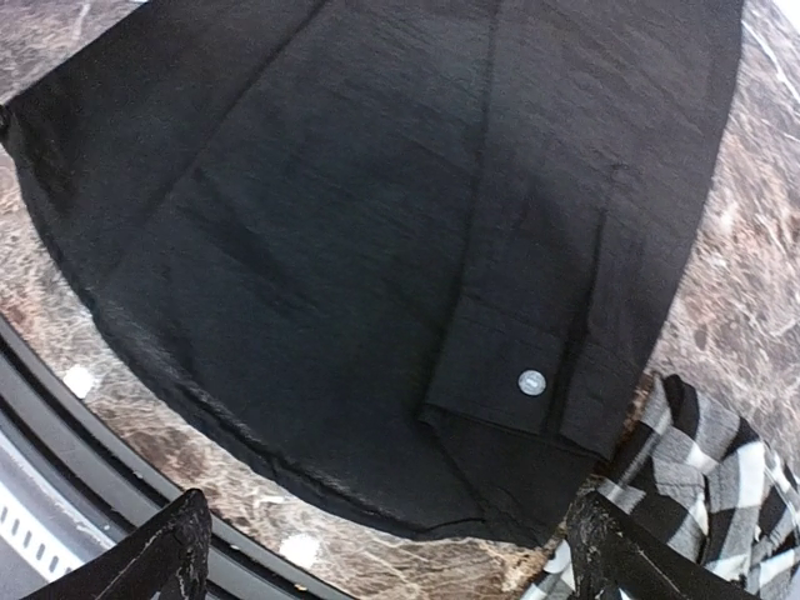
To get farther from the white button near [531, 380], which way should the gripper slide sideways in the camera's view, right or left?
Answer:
left
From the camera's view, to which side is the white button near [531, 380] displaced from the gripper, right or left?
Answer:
right
